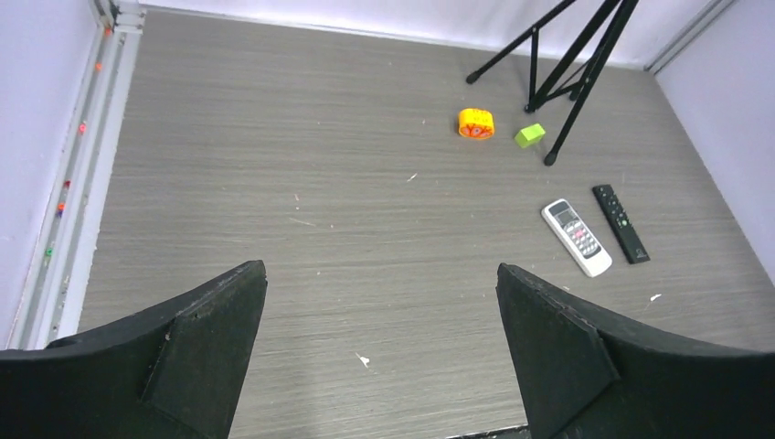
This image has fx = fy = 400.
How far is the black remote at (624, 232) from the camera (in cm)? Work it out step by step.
Actual span ≈ 15.2 cm
Endpoints: (600, 184), (640, 263)
Span in pixels = √((640 − 600)² + (263 − 184)²) = 89 px
Distance from the camera = focal length × actual span / span in pixels = 400 × 15.2 / 89 = 68.3 cm
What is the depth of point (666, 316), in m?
0.634
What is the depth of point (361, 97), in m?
0.694
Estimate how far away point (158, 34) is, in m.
0.651
